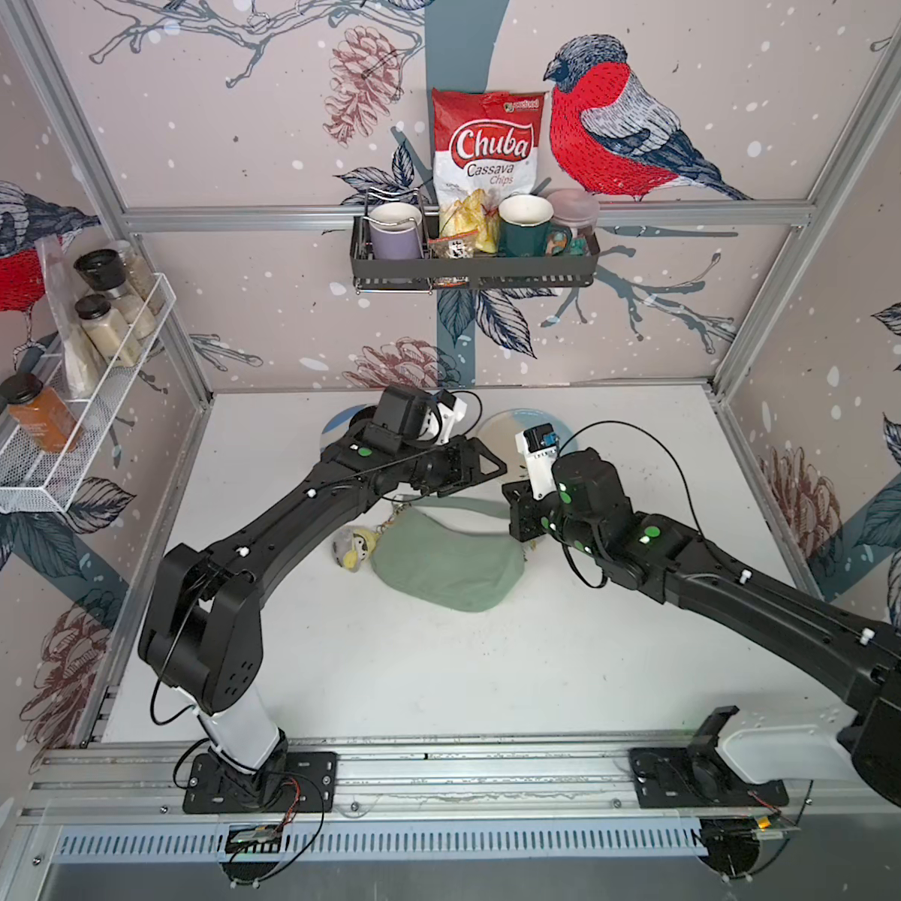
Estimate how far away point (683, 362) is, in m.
1.25
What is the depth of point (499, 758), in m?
0.78
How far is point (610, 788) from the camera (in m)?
0.74
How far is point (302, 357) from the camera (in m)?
1.22
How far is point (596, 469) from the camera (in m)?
0.59
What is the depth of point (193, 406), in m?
1.26
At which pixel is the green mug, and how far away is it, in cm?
(527, 224), 81.2 cm
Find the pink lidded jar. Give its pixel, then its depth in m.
(577, 211), 0.860 m
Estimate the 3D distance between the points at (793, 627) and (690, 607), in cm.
9.2
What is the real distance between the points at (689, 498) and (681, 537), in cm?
7.0
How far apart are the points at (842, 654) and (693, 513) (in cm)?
18.4
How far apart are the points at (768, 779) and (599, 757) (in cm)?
23.0
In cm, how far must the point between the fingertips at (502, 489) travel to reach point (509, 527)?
9.0
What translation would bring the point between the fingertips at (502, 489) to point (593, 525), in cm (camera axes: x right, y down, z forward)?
7.3, 1.8, -20.9
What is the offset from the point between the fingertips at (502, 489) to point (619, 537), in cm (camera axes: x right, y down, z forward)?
10.6, 3.4, -19.4
